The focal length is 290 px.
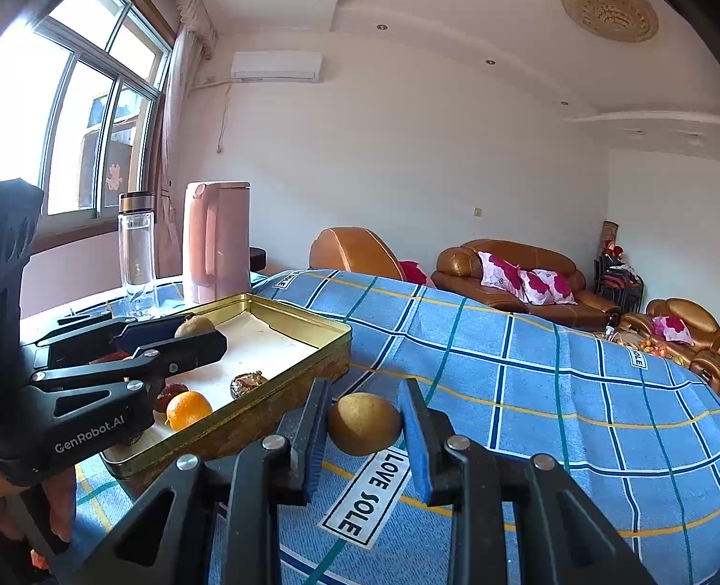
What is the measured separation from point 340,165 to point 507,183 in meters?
1.780

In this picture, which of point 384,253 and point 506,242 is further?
point 506,242

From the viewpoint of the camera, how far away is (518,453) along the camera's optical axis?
0.659 ft

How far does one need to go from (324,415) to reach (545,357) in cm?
34.3

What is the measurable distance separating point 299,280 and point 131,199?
0.332m

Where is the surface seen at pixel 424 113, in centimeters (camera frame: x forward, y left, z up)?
(234.2, -60.1, 171.8)

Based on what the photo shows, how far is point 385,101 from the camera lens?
88.65 inches

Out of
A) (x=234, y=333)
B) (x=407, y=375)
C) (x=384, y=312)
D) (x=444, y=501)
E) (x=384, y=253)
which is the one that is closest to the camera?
(x=444, y=501)

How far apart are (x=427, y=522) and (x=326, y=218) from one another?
98.65 inches

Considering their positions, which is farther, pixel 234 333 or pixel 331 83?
pixel 331 83

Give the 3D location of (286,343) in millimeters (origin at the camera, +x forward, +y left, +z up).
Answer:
(365, 95, -66)

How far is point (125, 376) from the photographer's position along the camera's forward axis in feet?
0.288

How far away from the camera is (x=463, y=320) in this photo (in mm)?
392

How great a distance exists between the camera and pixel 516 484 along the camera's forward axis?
5.7 cm

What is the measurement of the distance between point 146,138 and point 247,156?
92.4cm

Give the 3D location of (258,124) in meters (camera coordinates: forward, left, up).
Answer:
(2.117, 0.880, 1.481)

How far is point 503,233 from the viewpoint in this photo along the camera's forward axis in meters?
2.820

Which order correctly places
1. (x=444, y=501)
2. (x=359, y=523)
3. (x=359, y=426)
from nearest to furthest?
(x=444, y=501), (x=359, y=426), (x=359, y=523)

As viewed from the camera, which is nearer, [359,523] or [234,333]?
[359,523]

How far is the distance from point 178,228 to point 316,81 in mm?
1761

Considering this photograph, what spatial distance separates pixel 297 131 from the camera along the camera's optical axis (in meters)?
2.211

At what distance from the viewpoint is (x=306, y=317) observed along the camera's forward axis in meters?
0.365

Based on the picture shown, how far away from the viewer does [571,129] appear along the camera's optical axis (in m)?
2.602
